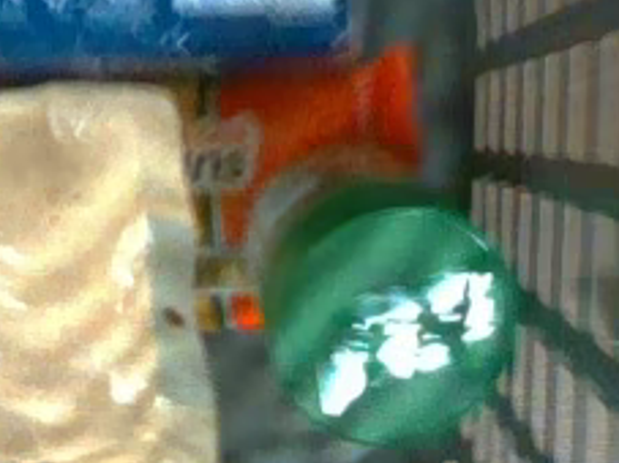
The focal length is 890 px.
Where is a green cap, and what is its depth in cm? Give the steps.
Pixel: (391, 295)
Endpoints: (293, 223), (476, 406)
Apparent size = sqrt((476 - 293)^2 + (406 - 223)^2) = 259 px
Actual size: about 6.4 cm
Distance = focal length * actual size / apparent size = 890 * 6.4 / 259 = 22.0 cm
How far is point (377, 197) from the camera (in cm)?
22.4
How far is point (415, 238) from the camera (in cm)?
21.3
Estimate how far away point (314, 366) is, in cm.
21.1
